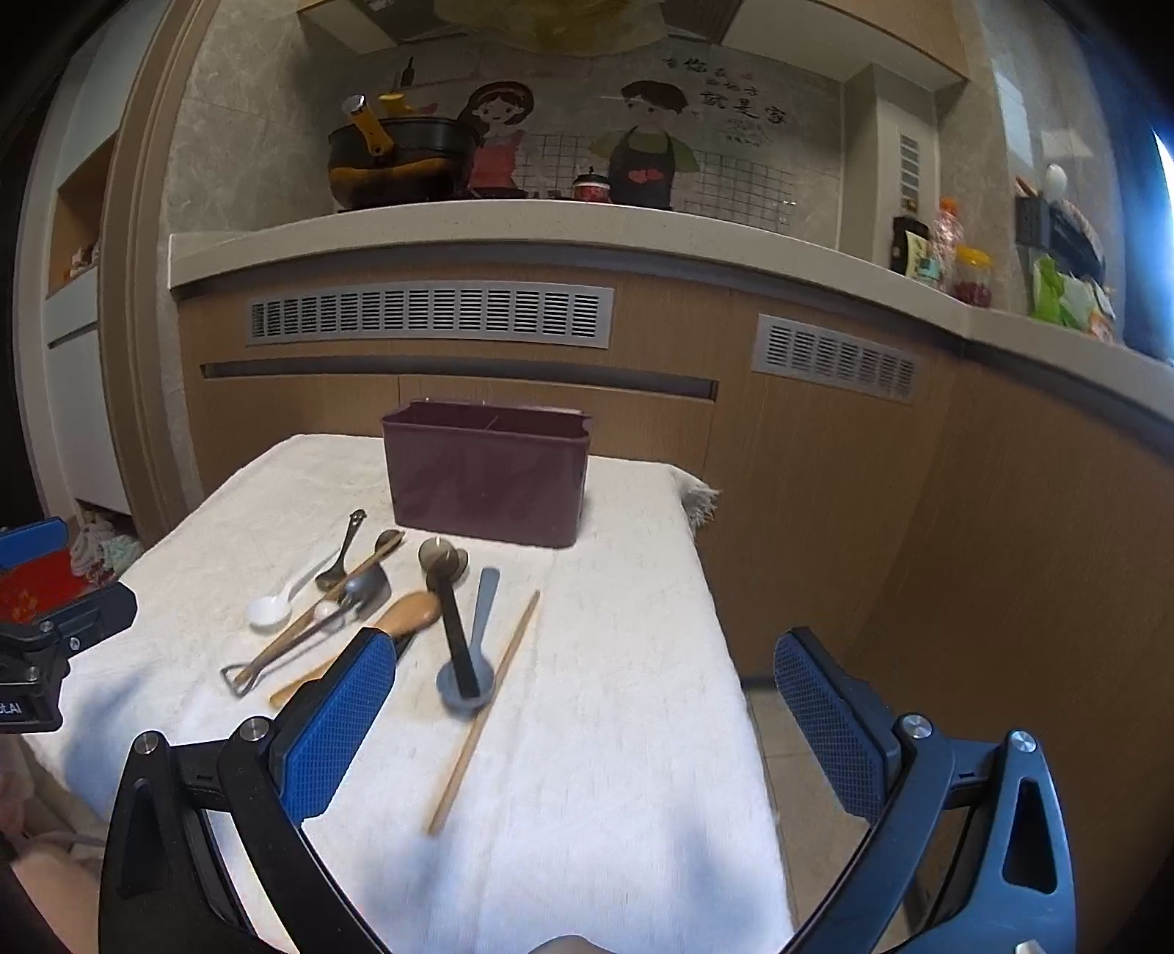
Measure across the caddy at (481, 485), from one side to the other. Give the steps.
True size: about 12.9 cm
Opposite edges: (476, 538), (489, 405)
Size in pixels = sqrt((489 - 476)^2 + (538 - 405)^2) = 134 px
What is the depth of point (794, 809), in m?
0.601
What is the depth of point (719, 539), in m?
0.666
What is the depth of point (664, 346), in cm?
55.0
